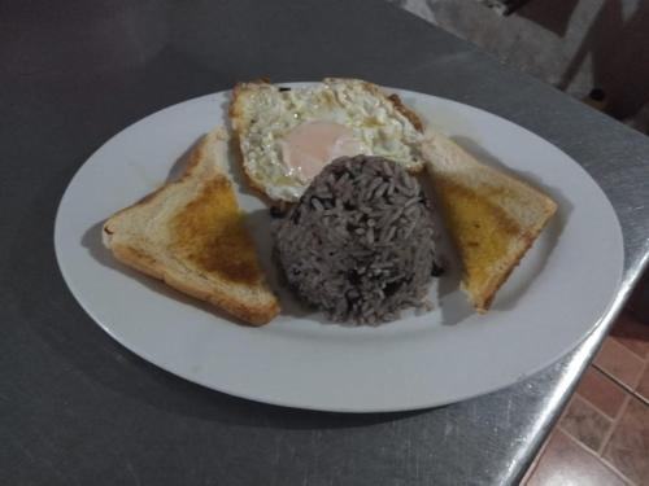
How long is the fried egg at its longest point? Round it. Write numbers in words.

Eleven centimetres

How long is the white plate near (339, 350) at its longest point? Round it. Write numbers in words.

Twenty-seven centimetres

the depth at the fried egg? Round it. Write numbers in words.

Fifty-six centimetres

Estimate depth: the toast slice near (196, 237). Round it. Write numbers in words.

Forty-nine centimetres

